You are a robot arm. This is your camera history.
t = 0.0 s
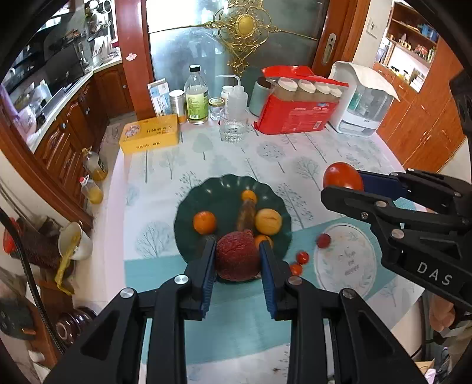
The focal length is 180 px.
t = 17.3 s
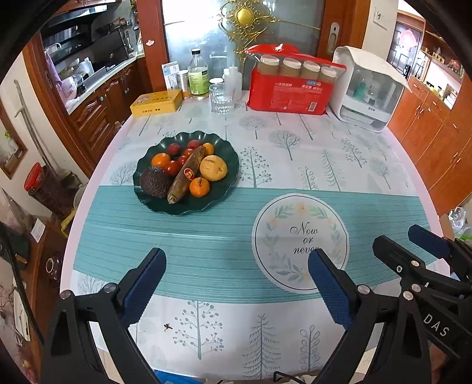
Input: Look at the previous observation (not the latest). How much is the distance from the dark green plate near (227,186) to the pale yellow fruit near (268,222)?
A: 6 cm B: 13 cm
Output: B
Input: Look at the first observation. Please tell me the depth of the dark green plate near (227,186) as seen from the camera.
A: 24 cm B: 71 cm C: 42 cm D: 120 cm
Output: C
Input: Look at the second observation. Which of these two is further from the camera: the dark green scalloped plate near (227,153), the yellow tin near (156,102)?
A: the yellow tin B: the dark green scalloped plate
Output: A
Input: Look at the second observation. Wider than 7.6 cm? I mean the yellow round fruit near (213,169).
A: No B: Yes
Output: A
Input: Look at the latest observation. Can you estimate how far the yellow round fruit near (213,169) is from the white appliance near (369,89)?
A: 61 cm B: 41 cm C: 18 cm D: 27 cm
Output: A
